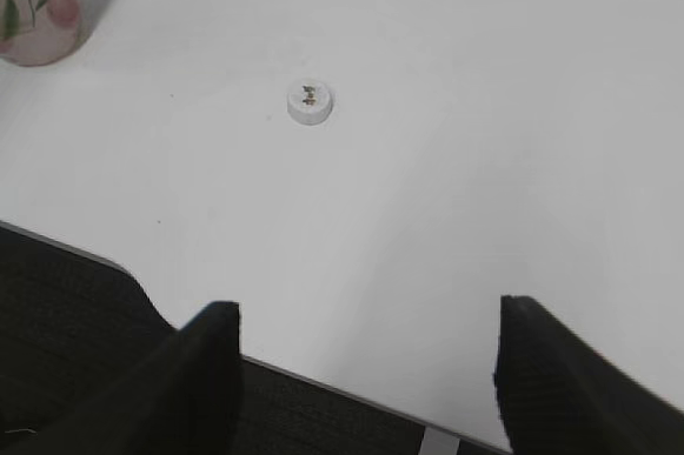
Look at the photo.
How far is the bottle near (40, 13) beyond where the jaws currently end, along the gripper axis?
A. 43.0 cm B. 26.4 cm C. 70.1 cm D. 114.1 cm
B. 26.4 cm
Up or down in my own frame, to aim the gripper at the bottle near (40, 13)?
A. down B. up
B. up
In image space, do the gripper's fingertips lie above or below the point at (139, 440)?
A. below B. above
B. above
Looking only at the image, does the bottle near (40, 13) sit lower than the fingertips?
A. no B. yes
A. no
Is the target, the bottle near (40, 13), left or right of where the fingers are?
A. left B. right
A. left
